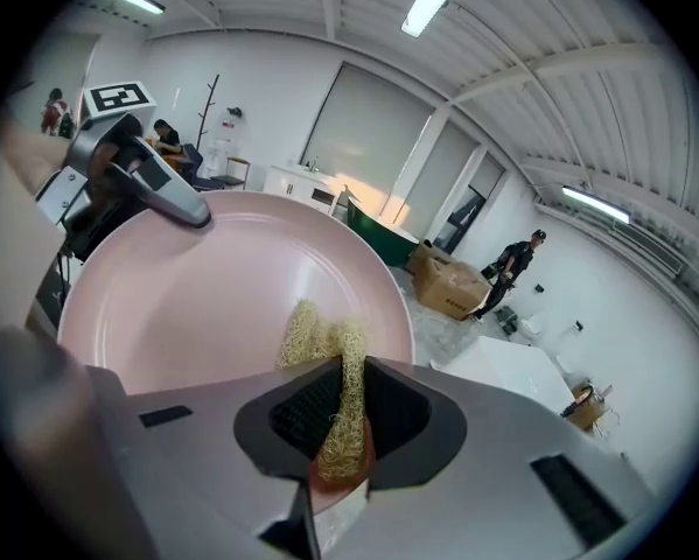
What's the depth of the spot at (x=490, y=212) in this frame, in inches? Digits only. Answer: 108.4
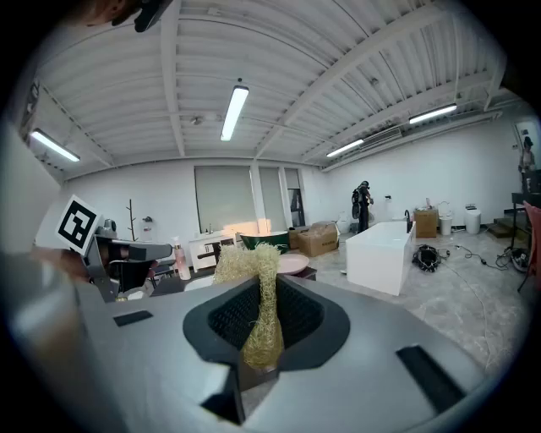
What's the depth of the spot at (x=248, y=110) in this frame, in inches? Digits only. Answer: 75.2
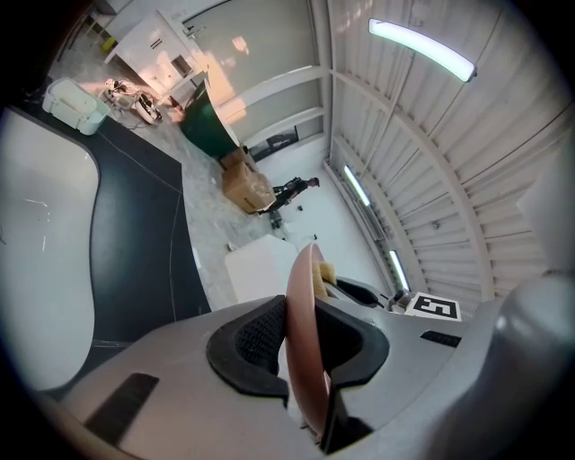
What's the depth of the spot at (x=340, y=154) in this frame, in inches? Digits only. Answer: 147.2
